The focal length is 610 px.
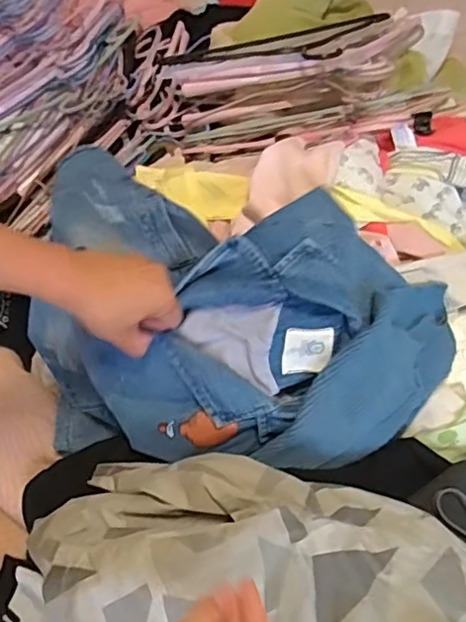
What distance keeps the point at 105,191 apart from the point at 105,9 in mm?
607

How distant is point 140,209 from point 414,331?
310mm

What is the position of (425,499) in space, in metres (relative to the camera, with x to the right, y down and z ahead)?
(0.205, 0.201, 0.655)

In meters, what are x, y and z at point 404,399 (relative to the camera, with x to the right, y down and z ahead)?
(0.179, 0.093, 0.644)

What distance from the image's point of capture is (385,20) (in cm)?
92.8

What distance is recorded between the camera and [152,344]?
59.1 cm

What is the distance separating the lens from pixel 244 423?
0.623 metres

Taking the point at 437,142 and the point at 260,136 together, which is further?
the point at 260,136

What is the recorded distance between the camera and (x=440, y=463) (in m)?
0.691

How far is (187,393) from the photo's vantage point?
61.5 cm

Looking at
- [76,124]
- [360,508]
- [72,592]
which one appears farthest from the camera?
[76,124]

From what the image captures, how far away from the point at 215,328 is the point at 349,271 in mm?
148

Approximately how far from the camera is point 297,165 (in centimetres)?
65.5

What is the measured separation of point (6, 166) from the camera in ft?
3.158

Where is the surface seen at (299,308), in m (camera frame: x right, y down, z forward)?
(0.067, -0.003, 0.620)

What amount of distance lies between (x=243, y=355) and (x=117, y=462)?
18.5cm

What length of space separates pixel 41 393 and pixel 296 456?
0.321 metres

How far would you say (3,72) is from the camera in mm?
1012

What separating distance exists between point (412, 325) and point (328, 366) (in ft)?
0.337

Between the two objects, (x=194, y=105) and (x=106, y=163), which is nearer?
(x=106, y=163)

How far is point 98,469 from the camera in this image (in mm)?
655

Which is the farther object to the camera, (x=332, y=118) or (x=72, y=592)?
(x=332, y=118)

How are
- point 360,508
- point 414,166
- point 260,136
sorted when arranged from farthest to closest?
point 260,136, point 414,166, point 360,508
